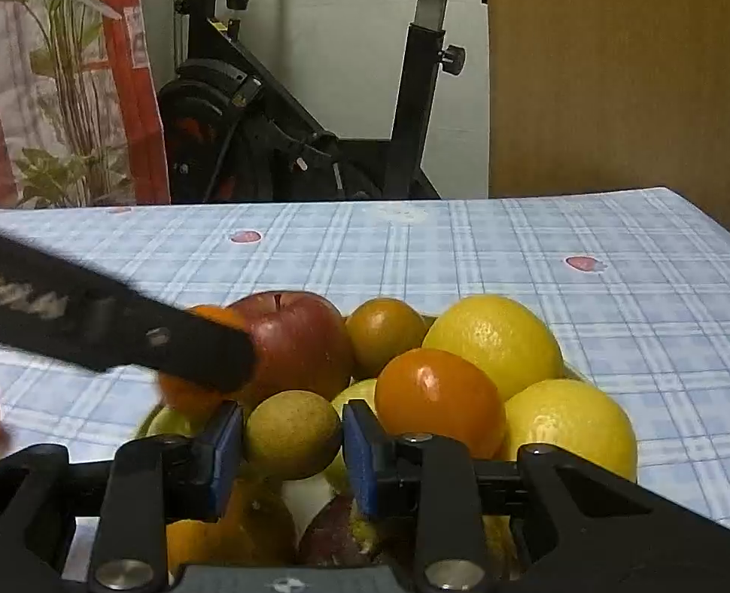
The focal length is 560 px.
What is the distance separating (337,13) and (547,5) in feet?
3.038

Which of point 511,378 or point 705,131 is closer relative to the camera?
point 511,378

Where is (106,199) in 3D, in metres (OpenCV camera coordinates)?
(-0.579, -0.218, 1.160)

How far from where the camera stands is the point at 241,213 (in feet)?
1.675

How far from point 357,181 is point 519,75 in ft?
2.057

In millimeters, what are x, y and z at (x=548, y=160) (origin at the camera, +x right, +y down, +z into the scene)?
(211, -150, 602)

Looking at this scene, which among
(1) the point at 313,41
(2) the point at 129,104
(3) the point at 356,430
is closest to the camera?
(3) the point at 356,430

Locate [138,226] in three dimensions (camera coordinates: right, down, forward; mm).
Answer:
(-211, -66, 495)

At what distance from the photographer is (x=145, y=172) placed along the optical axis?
4.031ft

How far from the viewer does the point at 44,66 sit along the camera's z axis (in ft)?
3.101

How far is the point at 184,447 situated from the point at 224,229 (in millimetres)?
403

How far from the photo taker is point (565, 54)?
0.532m

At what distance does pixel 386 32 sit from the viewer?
4.144 ft

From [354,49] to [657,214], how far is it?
3.476 feet

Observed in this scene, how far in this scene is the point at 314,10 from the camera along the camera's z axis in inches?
52.35

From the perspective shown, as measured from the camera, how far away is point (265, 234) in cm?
46.1

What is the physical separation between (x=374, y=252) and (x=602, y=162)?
31.6 centimetres

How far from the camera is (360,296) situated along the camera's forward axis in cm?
36.5

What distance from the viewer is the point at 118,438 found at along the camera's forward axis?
0.815ft

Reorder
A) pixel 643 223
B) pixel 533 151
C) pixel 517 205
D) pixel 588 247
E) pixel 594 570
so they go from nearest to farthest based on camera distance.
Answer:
pixel 594 570 → pixel 588 247 → pixel 643 223 → pixel 517 205 → pixel 533 151

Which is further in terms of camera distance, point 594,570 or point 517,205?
point 517,205

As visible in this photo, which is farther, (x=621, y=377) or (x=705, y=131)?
(x=705, y=131)

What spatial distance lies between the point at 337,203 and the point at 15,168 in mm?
824
